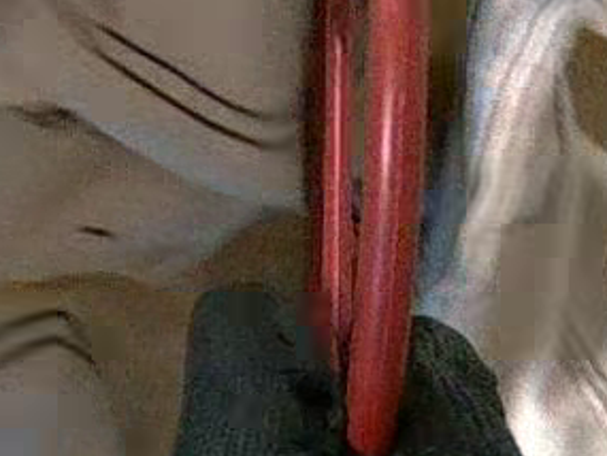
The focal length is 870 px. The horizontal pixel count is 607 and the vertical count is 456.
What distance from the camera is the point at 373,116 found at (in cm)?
6.1

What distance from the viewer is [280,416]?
0.067 metres

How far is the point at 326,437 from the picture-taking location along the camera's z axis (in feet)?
0.219

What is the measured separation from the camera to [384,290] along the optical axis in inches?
2.44

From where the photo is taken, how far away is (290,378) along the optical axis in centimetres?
7.1

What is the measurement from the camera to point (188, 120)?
11.8 centimetres

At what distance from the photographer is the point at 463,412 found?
7.0 cm

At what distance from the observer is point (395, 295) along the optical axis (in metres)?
0.062

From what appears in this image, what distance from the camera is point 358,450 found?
0.229 feet
